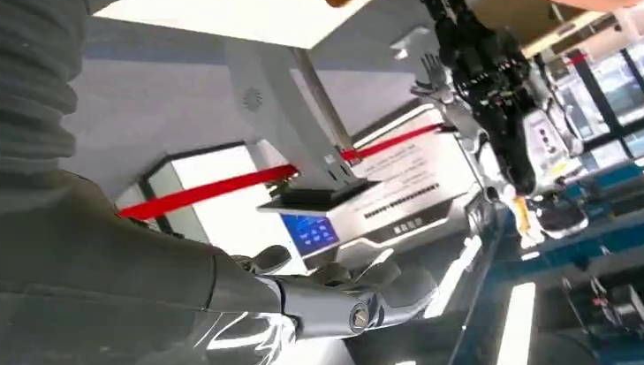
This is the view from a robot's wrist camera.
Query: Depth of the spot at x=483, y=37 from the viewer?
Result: 193.6 centimetres
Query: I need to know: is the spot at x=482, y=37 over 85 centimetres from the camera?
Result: yes
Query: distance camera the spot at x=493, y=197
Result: 181.1 centimetres
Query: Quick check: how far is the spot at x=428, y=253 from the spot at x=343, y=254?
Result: 218.7 centimetres
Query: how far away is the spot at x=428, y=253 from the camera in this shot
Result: 736.9 centimetres
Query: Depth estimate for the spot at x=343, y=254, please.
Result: 885.4 centimetres
